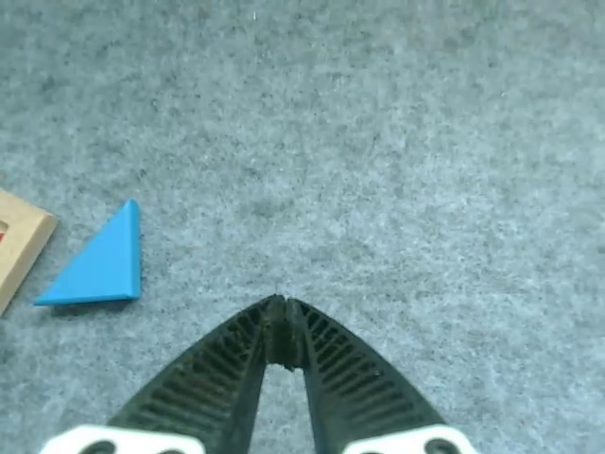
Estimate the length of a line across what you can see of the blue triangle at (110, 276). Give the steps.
True span ≈ 2.5 cm
Opposite edges: (82, 250), (133, 298)
Span in the image = sqrt((133 - 82)^2 + (298 - 250)^2) = 70 px
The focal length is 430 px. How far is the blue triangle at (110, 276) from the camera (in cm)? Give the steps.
Depth = focal length * true span / span in the image = 430 * 2.5 / 70 = 15.4 cm
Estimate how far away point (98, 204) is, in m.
0.160
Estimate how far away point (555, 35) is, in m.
0.174
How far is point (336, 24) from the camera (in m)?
0.175
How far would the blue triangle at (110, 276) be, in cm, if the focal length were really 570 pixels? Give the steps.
Depth = focal length * true span / span in the image = 570 * 2.5 / 70 = 20.4 cm
